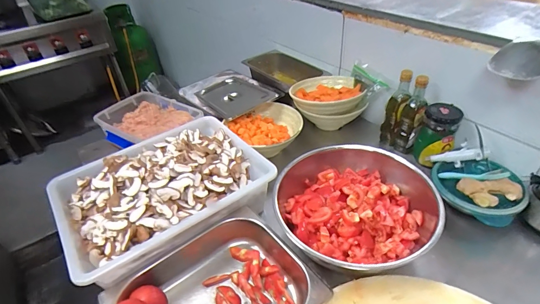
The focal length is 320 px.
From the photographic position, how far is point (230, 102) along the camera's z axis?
1.09 metres

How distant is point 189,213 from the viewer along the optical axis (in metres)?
0.64

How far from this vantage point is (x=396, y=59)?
0.88 meters

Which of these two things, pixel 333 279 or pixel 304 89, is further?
pixel 304 89

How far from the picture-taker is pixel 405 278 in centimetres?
54.9

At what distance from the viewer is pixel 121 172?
0.69 meters

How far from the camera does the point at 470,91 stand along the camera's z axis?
76.2 cm

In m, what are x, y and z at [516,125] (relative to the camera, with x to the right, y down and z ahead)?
(0.542, -0.059, 0.706)

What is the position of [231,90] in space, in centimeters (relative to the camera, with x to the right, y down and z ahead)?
(-13.7, -21.8, 115.1)

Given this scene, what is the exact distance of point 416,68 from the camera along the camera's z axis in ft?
2.77

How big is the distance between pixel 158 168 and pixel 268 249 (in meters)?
0.29

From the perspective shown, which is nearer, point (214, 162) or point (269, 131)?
point (214, 162)

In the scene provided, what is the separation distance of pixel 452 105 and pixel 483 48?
0.465ft

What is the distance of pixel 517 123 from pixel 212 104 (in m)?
0.85

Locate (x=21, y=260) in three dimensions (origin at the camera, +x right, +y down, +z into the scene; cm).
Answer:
(-119.8, 52.2, 155.4)

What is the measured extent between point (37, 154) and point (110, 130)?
1.66m

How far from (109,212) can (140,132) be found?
488 mm

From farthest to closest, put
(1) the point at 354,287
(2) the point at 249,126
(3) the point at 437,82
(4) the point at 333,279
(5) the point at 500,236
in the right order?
(2) the point at 249,126 > (3) the point at 437,82 > (5) the point at 500,236 > (4) the point at 333,279 > (1) the point at 354,287

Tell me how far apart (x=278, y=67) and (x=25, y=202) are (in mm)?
1615

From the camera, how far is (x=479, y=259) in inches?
25.61

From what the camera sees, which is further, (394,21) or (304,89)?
(304,89)

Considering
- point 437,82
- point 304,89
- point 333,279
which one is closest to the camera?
point 333,279

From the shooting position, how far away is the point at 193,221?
611mm
